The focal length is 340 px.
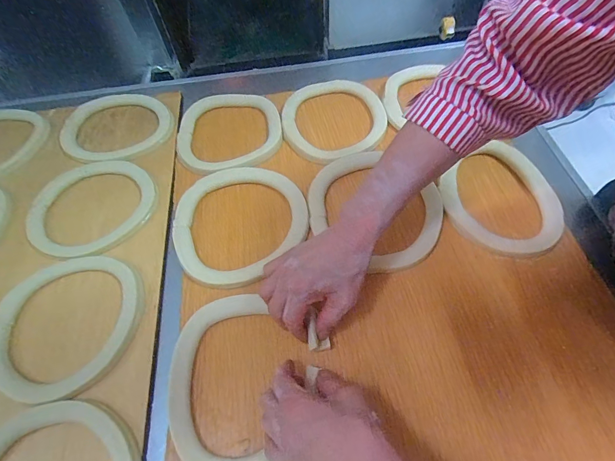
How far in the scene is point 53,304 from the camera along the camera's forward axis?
416 mm

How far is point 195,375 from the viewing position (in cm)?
36.8

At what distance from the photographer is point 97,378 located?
36.8 cm

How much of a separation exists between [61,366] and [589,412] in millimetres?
547

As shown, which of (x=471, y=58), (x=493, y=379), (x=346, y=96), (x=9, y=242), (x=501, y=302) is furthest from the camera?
(x=346, y=96)

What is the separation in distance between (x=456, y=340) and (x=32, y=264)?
537 mm

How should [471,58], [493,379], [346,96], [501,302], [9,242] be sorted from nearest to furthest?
1. [471,58]
2. [493,379]
3. [501,302]
4. [9,242]
5. [346,96]

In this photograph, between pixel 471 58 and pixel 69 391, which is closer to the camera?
pixel 471 58

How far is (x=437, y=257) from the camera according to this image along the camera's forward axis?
1.379 ft

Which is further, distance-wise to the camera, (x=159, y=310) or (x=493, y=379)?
(x=159, y=310)

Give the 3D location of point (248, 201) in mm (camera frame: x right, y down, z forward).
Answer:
(-85, -42, 488)

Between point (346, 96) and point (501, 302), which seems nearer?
point (501, 302)

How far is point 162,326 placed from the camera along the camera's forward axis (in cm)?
40.4

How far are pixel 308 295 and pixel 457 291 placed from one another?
0.20m

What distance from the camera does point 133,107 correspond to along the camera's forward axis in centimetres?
61.2

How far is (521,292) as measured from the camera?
1.312 feet

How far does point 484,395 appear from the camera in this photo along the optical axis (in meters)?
0.35

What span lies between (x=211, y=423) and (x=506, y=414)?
292 mm

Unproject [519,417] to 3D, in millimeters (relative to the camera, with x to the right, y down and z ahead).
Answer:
(208, 184, 336)

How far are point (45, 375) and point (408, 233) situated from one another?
44.3cm

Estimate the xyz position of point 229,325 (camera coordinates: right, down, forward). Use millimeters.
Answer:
(-89, 108, 389)

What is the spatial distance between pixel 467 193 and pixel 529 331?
0.19 metres

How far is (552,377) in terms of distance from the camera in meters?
0.35
